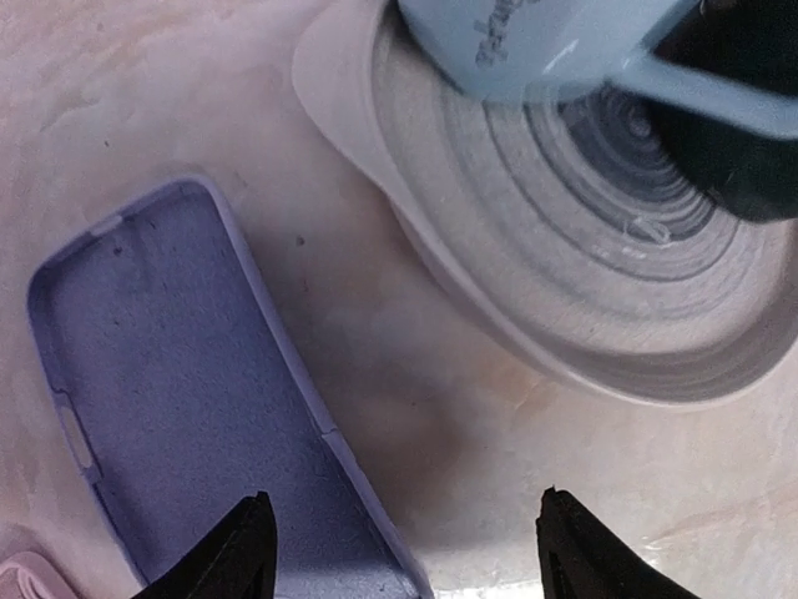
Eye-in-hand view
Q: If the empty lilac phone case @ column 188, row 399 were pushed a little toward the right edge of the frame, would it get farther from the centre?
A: no
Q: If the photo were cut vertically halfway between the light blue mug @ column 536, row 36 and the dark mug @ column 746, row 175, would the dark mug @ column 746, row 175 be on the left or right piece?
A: right
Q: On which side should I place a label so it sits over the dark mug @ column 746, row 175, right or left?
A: right
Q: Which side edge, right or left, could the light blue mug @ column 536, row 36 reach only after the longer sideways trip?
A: left
